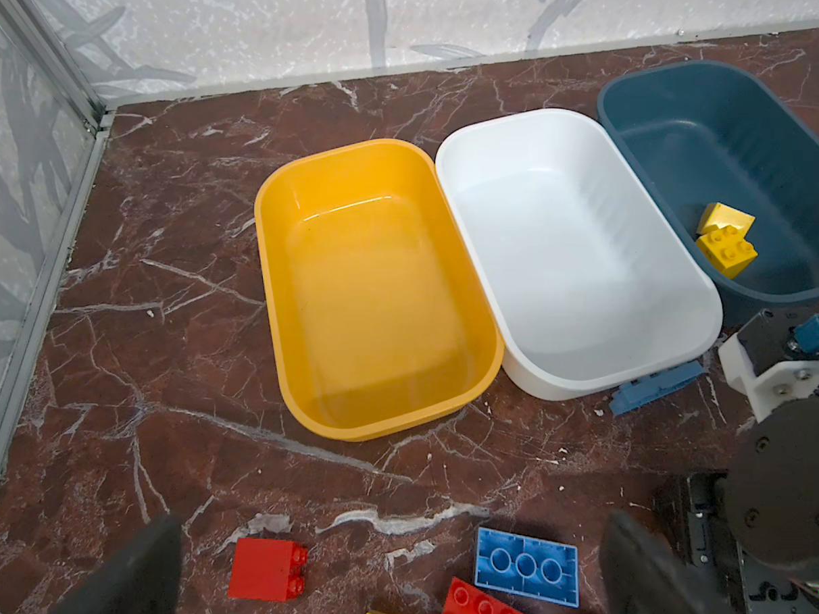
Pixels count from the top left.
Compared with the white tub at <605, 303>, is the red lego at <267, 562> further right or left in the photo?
Left
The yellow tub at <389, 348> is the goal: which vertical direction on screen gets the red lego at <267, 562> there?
Up
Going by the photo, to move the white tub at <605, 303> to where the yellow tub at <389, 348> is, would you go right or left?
Left
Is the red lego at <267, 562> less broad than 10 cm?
Yep
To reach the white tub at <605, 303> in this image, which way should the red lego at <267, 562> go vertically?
Up
